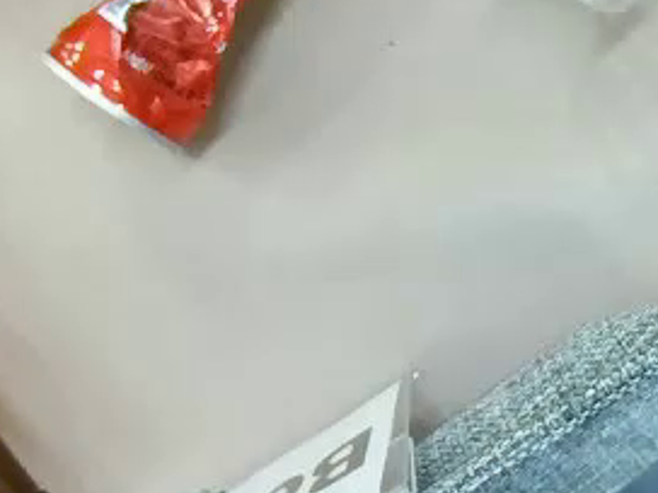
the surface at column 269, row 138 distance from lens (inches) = 11
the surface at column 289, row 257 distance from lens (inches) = 10
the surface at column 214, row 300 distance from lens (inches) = 11
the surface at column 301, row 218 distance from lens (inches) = 10
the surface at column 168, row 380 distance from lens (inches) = 11
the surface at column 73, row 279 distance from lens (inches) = 11
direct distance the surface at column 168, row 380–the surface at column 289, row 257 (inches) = 2
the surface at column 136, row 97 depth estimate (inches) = 9
